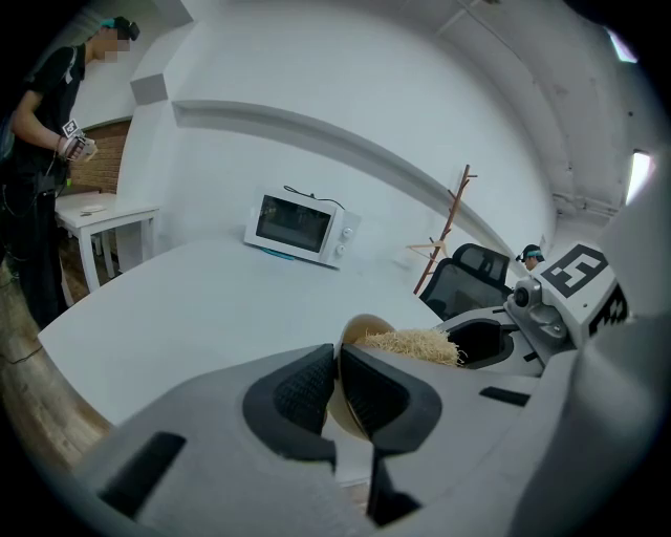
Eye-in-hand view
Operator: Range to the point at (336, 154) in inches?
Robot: 36.3
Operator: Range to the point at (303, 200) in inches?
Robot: 22.2
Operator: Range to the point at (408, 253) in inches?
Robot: 50.1
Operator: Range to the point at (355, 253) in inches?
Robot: 47.0
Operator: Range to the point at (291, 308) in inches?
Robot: 13.8
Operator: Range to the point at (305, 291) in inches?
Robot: 17.6
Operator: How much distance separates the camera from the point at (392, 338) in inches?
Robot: 5.2
